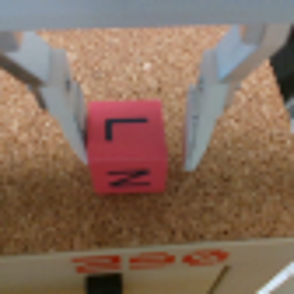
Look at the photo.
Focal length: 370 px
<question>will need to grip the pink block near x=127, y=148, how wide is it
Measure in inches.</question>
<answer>Maybe 1.5 in.</answer>
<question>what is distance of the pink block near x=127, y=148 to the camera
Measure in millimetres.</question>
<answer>177 mm or so.</answer>
